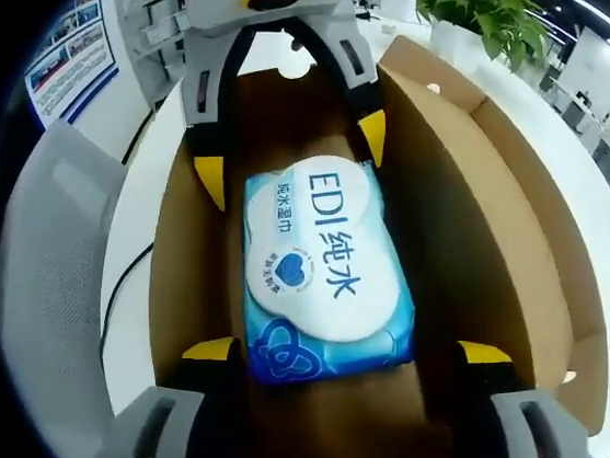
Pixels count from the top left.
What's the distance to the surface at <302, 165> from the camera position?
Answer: roughly 13.7 cm
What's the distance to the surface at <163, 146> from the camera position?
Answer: roughly 26.3 cm
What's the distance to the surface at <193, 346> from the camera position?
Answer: roughly 9.8 cm
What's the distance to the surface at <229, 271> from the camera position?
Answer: roughly 17.1 cm
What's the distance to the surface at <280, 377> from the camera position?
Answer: roughly 9.5 cm
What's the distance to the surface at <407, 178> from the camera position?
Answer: roughly 14.4 cm
